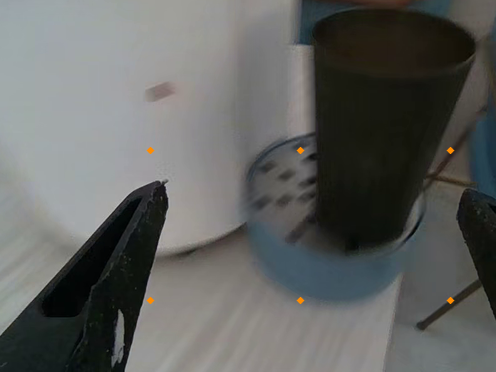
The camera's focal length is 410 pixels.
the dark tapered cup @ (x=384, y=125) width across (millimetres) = 66
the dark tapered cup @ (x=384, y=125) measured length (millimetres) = 132
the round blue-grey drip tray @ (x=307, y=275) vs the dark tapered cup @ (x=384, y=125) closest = dark tapered cup
